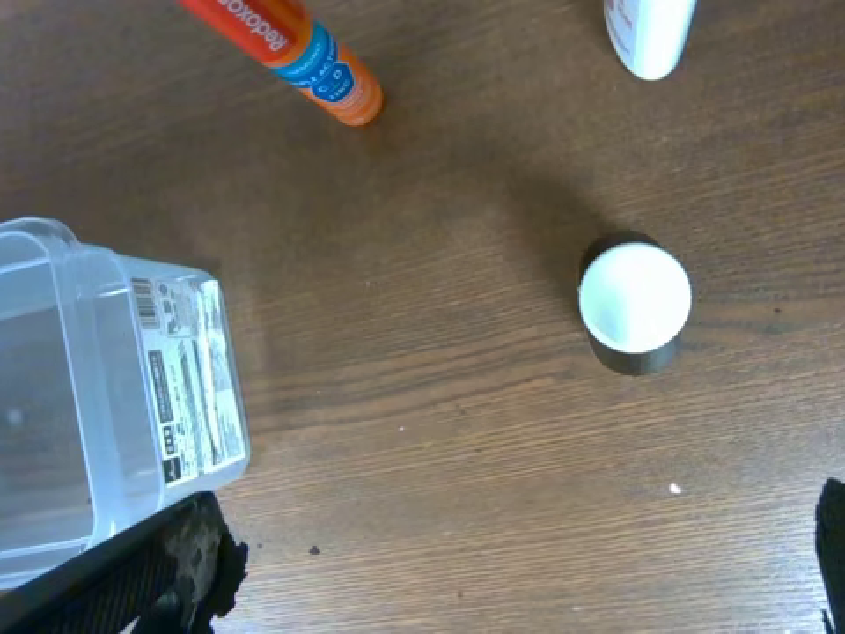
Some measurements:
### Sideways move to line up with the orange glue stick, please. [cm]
left 8.0

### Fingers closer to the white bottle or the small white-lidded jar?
small white-lidded jar

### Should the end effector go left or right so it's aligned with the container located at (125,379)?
left

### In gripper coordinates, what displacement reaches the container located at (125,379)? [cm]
left 14.5, down 4.3, forward 11.6

